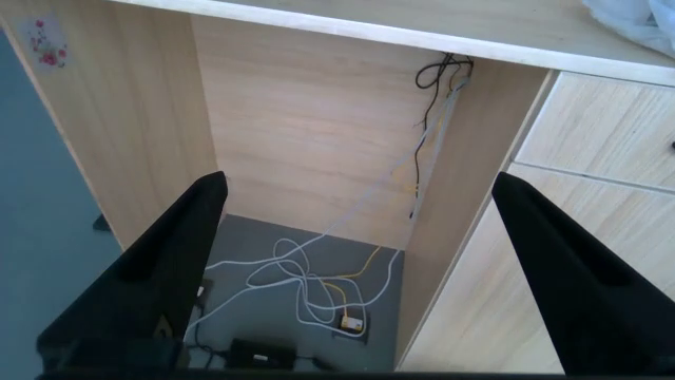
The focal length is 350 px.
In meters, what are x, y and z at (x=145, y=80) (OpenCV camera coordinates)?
(-0.432, -0.258, 0.767)

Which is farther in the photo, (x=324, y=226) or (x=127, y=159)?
(x=324, y=226)

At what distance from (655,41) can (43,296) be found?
1643 millimetres

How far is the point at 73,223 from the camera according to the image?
1.370 m

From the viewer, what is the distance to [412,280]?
1.004 meters

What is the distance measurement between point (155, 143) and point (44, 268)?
816 mm

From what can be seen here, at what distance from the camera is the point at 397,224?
1.229m

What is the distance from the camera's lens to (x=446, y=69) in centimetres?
84.6

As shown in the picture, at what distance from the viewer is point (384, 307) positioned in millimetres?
1149

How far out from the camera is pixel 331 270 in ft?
4.036

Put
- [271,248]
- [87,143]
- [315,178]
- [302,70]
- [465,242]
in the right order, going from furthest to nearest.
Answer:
[271,248] → [315,178] → [302,70] → [87,143] → [465,242]

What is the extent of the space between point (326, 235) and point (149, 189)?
0.648 metres

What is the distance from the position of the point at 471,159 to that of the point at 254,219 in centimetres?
92.7

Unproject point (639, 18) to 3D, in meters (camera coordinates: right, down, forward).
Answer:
(0.349, -0.207, 0.402)

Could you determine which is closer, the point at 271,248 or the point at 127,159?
the point at 127,159

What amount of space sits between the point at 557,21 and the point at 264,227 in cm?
110.8

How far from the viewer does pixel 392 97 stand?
0.918 metres

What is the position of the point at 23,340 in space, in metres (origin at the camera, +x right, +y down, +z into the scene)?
(-0.975, 0.444, 1.068)

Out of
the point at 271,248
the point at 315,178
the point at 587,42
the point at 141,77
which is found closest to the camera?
the point at 587,42

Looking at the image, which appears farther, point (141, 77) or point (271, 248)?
point (271, 248)

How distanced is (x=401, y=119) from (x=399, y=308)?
0.612 metres

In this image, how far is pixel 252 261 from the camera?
1.250m

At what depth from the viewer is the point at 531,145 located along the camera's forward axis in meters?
0.450
